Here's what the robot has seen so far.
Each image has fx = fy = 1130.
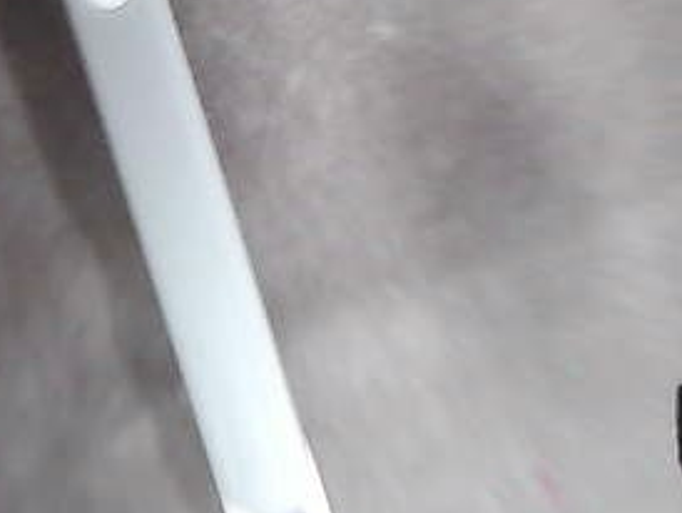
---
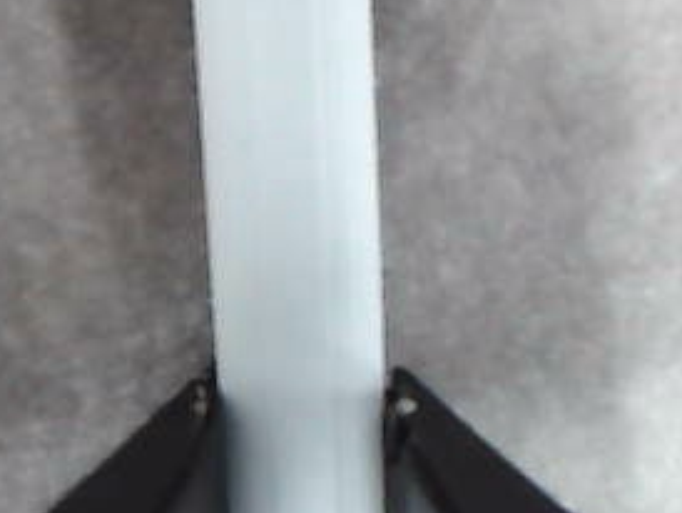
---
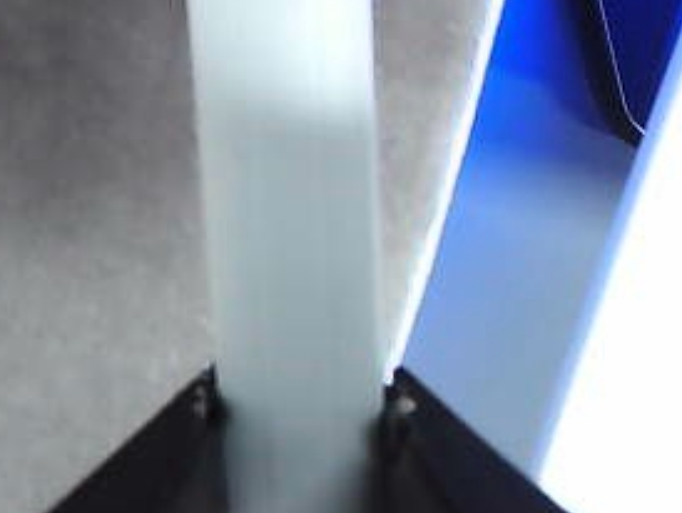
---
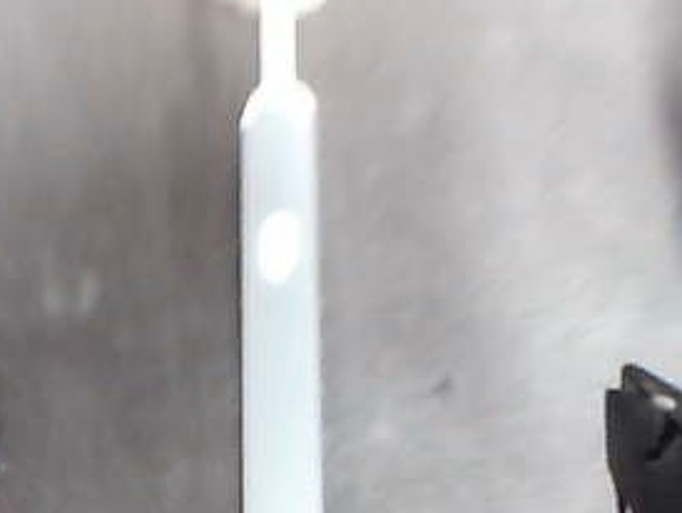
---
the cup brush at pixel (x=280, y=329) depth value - 29.2 cm
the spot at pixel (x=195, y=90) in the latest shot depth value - 31.0 cm
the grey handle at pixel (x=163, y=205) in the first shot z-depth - 21.9 cm
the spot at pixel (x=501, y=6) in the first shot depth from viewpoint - 24.3 cm
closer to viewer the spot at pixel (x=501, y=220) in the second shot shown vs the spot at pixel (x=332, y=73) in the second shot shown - the spot at pixel (x=332, y=73) in the second shot shown
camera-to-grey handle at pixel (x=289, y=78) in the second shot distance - 11.1 cm
